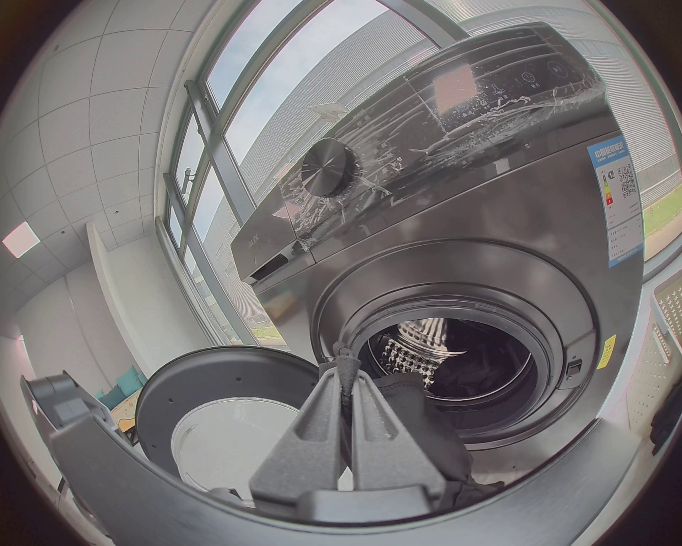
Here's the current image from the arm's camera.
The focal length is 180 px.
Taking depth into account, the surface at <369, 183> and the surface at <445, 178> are 65 millimeters apart.
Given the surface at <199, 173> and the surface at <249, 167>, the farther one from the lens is the surface at <199, 173>.
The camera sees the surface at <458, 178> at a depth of 122 millimeters.
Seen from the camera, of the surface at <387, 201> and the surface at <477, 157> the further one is the surface at <387, 201>.
